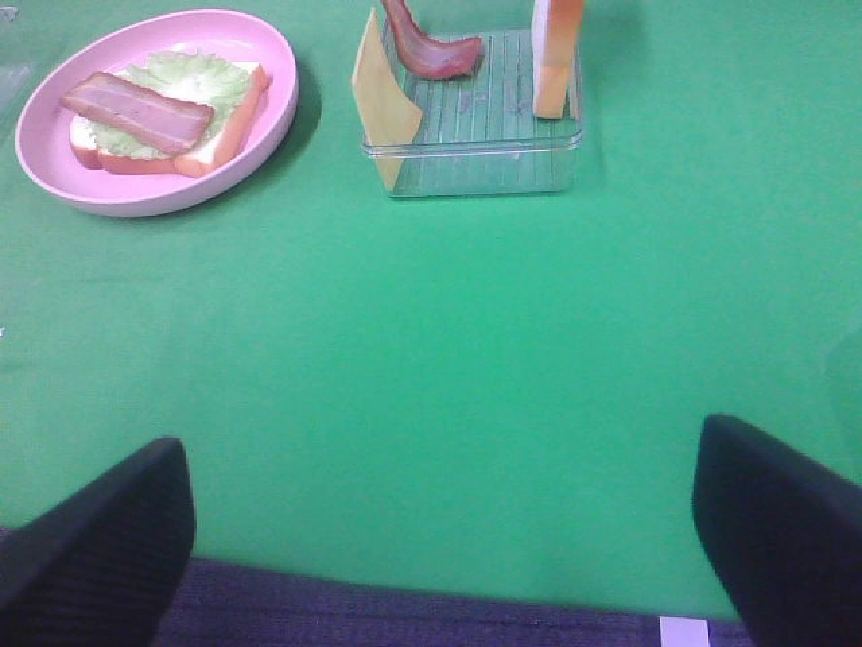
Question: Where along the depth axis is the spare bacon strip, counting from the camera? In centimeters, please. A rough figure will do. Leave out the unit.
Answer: 51

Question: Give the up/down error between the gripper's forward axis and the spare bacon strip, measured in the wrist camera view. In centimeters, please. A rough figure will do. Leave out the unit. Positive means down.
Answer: -7

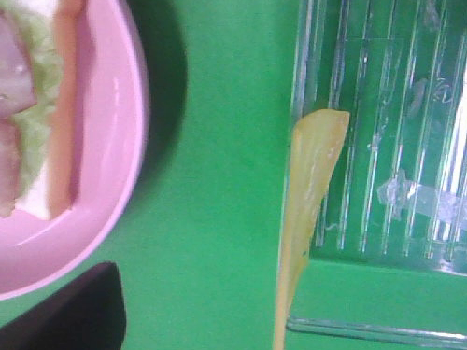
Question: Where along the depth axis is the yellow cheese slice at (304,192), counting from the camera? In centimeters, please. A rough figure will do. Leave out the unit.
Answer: 18

